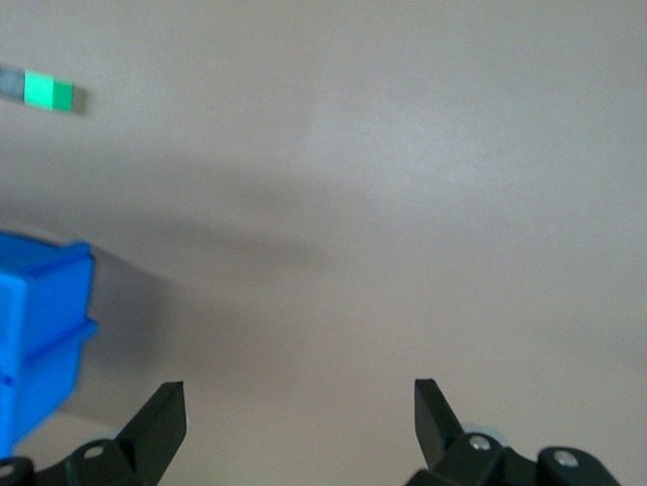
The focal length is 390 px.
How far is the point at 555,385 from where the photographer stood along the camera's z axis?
556mm

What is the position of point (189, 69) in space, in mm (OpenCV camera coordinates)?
(-174, -223, 496)

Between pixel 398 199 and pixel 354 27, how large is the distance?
0.219 metres

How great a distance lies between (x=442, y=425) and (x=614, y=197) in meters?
0.524

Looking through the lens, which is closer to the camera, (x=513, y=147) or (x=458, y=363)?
(x=513, y=147)

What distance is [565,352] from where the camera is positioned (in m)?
0.546

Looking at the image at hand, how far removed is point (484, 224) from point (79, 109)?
1.833 feet

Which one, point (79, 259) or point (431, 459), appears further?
point (79, 259)

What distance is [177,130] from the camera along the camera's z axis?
0.513m

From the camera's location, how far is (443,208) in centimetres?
51.5

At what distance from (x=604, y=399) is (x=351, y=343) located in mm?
372

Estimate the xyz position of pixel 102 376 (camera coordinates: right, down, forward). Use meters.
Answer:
(-0.343, 0.202, 0.596)

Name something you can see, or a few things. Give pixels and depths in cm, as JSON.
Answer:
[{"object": "bin", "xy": [45, 294], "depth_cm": 46.0}]

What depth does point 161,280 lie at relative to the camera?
558 mm

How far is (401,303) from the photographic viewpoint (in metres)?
0.545

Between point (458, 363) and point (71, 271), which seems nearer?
point (71, 271)

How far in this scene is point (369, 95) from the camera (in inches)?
19.32

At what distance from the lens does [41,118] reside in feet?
1.706
